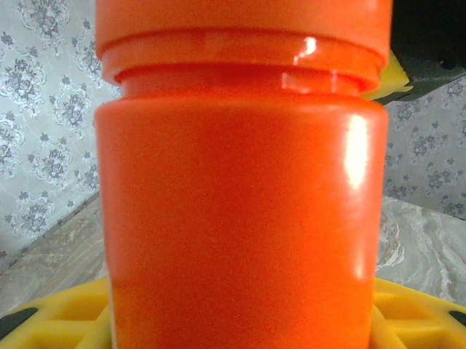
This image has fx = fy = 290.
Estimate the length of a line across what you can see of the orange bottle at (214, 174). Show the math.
True span ≈ 5.3 cm
Endpoints: (100, 174), (382, 174)
Apparent span = 382 - 100 = 282 px
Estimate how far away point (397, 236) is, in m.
0.51
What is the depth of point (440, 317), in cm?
6.0
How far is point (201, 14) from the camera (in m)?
0.04
